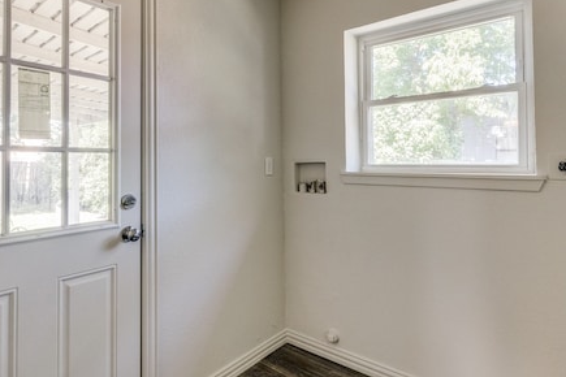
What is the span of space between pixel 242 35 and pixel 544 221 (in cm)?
179

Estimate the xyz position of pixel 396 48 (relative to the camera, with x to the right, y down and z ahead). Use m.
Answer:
(0.67, -0.84, 2.08)

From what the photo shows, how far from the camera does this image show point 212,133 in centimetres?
190

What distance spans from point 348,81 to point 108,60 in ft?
4.38

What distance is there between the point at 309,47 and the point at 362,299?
159 centimetres

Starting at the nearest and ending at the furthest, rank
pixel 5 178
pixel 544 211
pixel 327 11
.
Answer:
pixel 5 178 → pixel 544 211 → pixel 327 11

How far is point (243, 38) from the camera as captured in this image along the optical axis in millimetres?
2068

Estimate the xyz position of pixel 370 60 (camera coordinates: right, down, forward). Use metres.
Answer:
(0.54, -0.81, 2.18)

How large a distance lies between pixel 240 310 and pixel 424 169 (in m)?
1.33

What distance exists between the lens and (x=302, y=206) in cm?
237

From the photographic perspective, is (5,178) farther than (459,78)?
No

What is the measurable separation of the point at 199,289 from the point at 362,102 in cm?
145

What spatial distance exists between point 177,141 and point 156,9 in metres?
0.62

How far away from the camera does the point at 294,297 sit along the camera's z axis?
2.47m

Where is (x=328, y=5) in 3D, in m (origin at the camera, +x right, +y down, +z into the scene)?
(0.28, -1.14, 2.12)

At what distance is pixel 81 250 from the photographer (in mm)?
1394

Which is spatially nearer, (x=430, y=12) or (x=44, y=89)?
(x=44, y=89)

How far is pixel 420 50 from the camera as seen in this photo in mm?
1990

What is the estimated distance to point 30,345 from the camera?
50.1 inches

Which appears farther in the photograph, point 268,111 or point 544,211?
point 268,111

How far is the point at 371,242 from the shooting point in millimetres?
2100

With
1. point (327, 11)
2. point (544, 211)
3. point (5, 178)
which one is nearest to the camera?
point (5, 178)

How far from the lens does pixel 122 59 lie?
4.81ft
